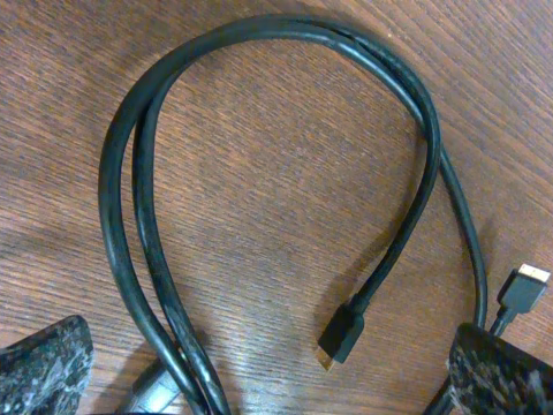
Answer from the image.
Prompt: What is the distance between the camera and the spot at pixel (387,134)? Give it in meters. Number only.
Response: 0.164

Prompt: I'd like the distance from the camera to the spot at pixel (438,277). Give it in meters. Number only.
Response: 0.190

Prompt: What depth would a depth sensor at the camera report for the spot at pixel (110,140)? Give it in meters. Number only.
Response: 0.107

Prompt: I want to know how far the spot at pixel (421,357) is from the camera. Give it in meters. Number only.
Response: 0.197

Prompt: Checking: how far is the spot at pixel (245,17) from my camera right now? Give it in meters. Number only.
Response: 0.134

